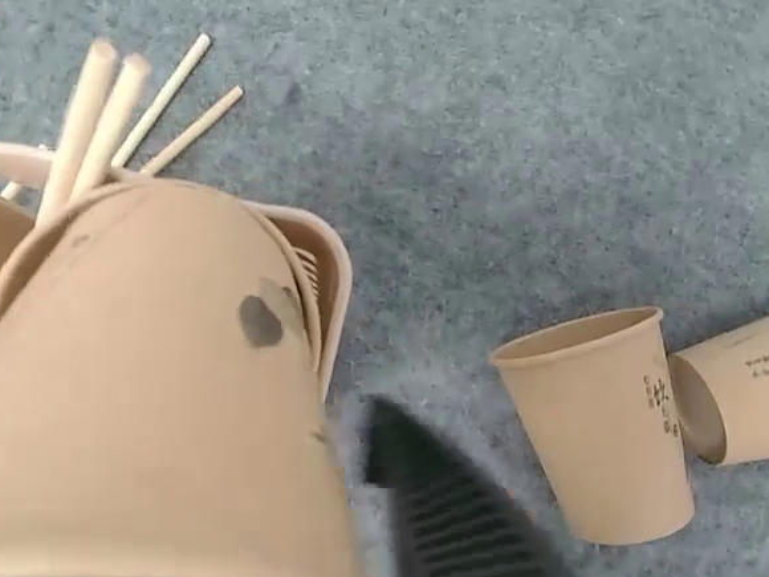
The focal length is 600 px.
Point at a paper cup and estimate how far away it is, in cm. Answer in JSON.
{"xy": [588, 384], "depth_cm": 23.7}
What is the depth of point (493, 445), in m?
0.297
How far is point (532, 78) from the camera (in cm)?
32.3
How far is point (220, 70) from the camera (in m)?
0.321
